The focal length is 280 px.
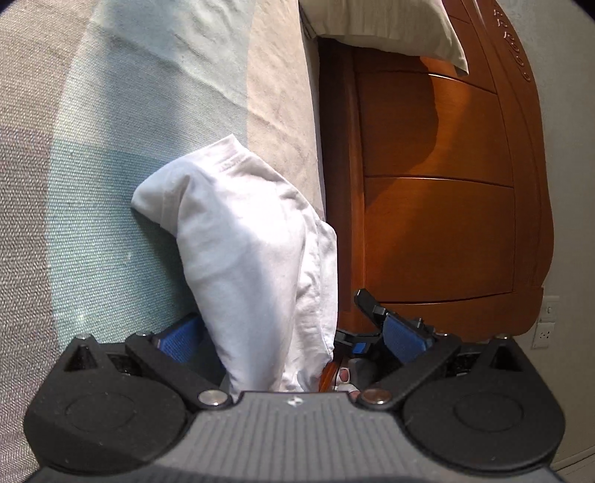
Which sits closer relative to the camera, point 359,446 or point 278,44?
point 359,446

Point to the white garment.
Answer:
(257, 260)

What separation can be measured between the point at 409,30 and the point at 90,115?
55.7 cm

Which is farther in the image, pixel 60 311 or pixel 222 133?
pixel 222 133

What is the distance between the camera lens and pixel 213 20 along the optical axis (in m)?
0.162

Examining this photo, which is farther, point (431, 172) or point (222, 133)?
point (431, 172)

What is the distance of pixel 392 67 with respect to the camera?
0.503 metres

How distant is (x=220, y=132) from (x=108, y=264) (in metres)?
0.134

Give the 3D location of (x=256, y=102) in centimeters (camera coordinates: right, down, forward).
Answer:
(-3.9, -15.0, 25.0)

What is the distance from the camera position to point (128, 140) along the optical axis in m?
0.117

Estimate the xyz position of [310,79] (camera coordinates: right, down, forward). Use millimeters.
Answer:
(28, -314, 438)

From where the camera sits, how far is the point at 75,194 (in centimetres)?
9.2

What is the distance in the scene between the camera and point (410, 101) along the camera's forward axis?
0.508 m

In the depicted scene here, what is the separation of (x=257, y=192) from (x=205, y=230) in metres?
0.055

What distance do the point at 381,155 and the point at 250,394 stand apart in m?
0.559

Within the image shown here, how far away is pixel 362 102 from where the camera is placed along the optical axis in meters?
0.527

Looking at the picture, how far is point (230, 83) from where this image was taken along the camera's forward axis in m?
0.204

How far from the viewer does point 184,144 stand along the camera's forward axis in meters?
0.160
